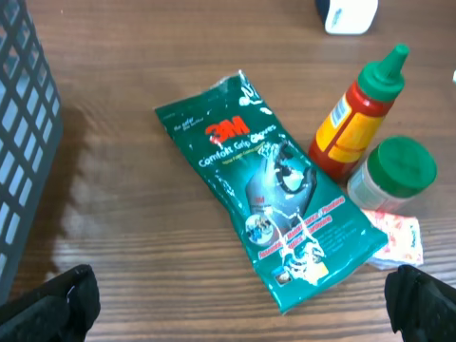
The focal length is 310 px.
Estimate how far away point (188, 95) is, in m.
0.441
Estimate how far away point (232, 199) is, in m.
0.346
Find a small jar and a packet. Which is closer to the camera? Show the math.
Small jar: pixel (394, 175), depth ≈ 30.9 cm
Packet: pixel (278, 195), depth ≈ 35.0 cm
Depths: 30.9 < 35.0
Closer to the camera: small jar
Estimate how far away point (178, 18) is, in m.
0.527
